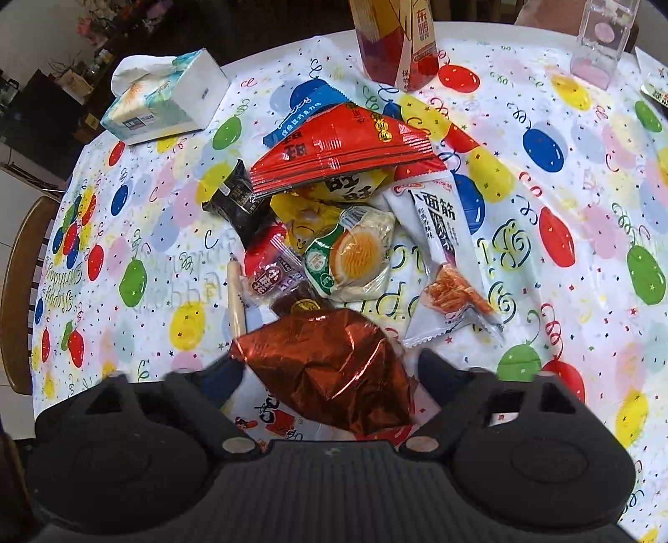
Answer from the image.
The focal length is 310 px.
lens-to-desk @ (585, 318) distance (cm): 16.3
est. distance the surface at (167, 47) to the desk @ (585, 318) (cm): 317.6
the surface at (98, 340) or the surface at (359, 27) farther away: surface at (98, 340)
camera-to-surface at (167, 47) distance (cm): 191.8
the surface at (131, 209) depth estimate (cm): 31.7
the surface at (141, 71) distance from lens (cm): 24.5
